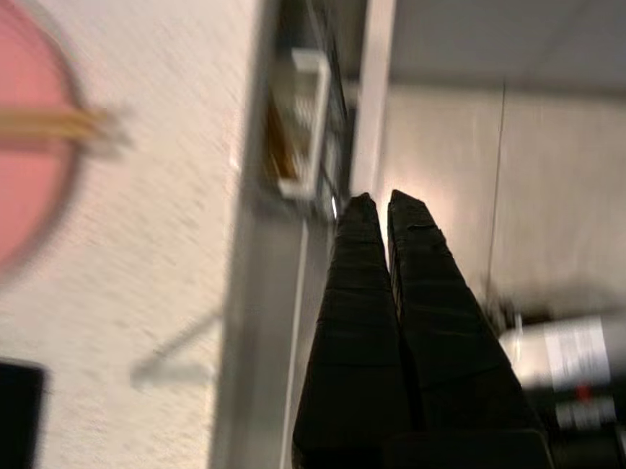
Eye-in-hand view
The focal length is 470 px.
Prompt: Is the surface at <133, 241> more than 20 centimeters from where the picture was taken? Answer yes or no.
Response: yes

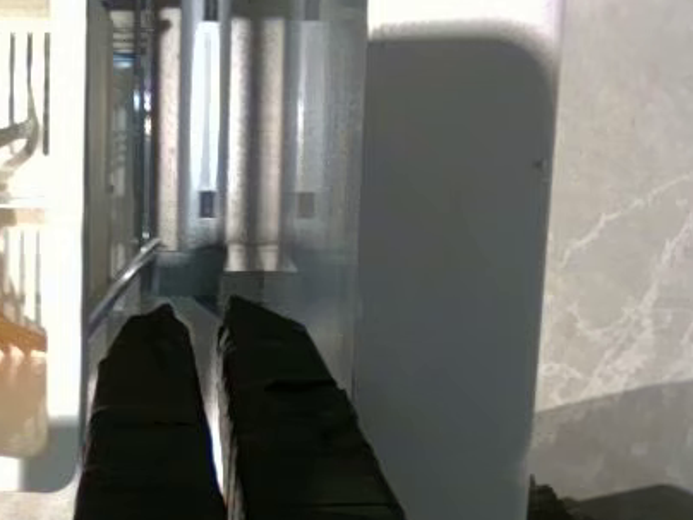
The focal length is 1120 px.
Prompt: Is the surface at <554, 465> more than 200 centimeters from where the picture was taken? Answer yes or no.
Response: no

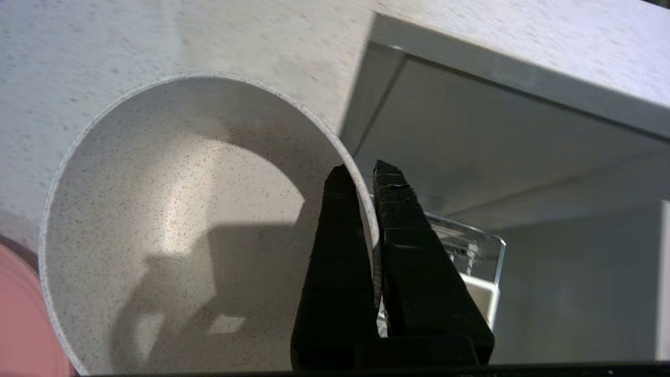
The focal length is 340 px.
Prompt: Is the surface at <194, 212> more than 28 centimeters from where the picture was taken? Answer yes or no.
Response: no

